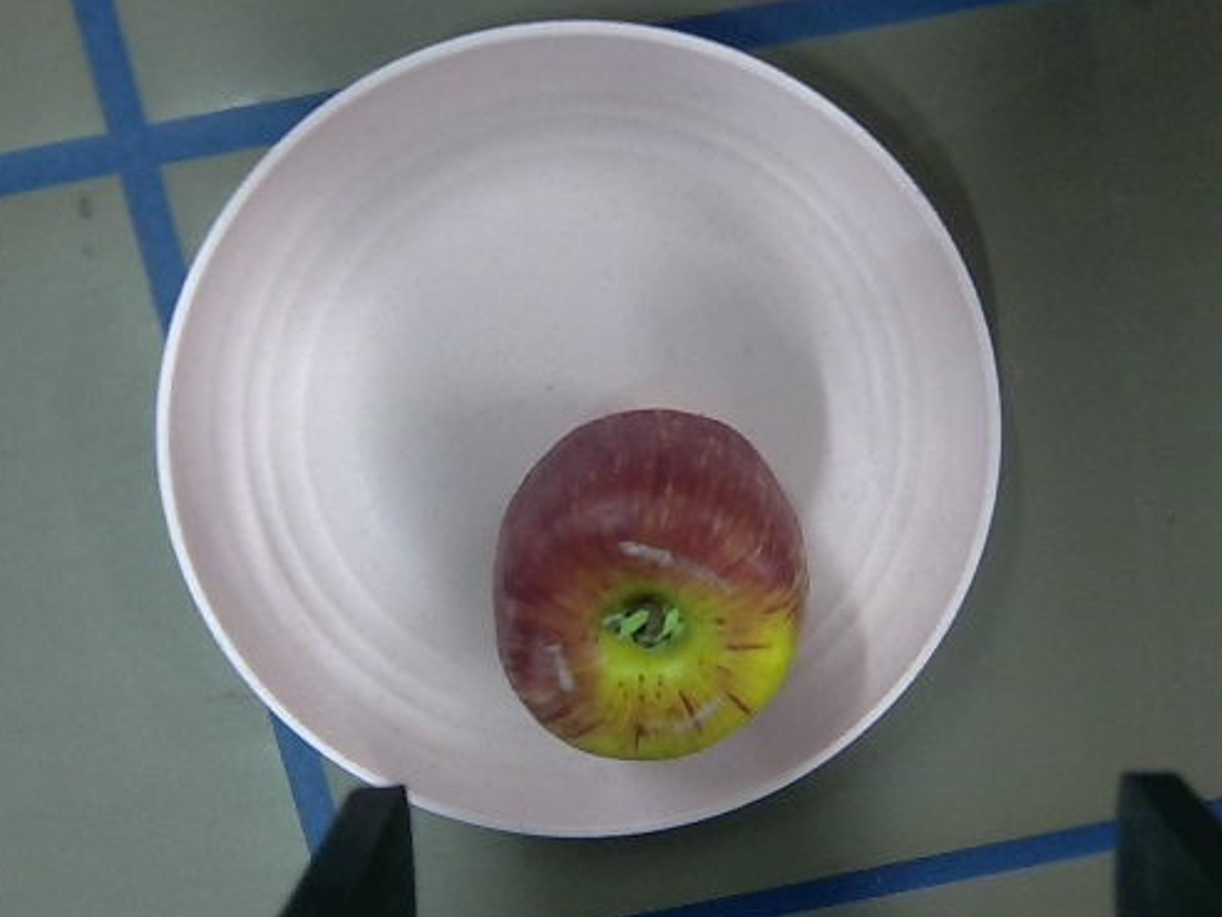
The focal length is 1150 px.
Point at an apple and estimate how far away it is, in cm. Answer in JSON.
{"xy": [649, 570], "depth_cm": 23.1}
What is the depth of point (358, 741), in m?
0.29
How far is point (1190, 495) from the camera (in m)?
0.31
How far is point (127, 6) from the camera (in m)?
0.27
